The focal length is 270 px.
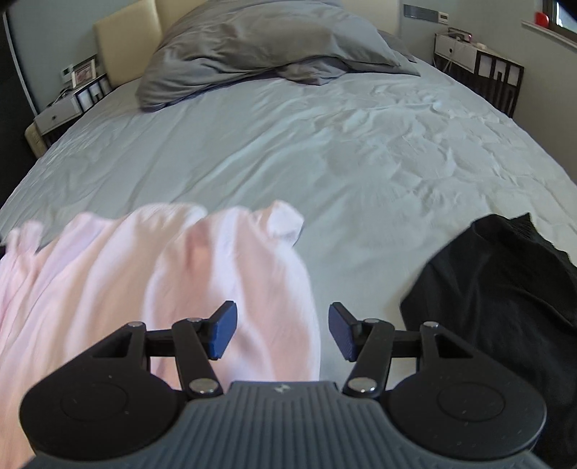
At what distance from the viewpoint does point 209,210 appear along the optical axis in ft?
1.201

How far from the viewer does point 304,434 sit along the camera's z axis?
0.042 m

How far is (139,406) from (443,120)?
2.222 feet

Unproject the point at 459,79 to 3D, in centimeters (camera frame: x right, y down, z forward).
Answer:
(102.0, -96.7, 113.7)

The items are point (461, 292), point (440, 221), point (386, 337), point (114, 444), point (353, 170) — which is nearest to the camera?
point (114, 444)

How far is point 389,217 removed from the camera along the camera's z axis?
0.320m

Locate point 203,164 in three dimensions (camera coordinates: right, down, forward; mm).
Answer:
(-149, -139, 453)

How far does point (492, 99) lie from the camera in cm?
107.7

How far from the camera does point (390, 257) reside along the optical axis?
0.281 meters

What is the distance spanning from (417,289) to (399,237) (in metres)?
0.077

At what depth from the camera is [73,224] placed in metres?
0.332

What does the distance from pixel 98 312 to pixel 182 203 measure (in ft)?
0.671

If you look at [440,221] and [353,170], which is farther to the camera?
[353,170]

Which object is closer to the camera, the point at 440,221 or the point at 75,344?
the point at 75,344

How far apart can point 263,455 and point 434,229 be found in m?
0.325

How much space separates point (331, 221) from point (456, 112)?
1.756 feet

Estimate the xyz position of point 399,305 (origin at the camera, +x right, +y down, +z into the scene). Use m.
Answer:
(0.109, 0.061, 0.241)

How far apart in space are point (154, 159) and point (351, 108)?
0.444m

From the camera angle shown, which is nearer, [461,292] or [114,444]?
[114,444]

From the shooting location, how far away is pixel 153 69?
708 mm

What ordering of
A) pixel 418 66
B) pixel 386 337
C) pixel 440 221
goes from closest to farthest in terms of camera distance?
pixel 386 337
pixel 440 221
pixel 418 66

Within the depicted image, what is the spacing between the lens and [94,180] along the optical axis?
49.3 cm

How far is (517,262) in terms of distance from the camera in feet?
0.726
